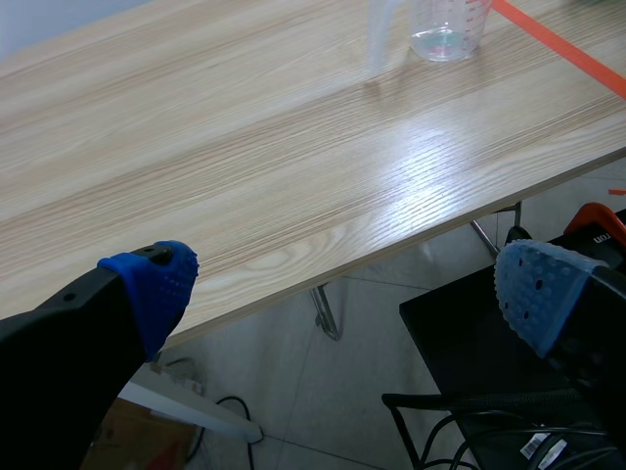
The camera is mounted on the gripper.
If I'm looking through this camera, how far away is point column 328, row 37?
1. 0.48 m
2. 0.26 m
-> 1
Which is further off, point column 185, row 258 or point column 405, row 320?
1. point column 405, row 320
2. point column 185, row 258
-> 1
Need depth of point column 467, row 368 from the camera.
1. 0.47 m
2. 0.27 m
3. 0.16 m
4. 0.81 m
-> 1
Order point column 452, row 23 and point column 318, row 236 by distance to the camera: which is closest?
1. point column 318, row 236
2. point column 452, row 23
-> 1
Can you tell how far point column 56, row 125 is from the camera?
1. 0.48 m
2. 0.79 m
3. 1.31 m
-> 1
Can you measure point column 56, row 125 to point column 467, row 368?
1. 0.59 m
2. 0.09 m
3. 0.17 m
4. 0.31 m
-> 1
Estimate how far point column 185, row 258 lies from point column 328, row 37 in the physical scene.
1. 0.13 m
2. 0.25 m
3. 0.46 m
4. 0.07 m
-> 3
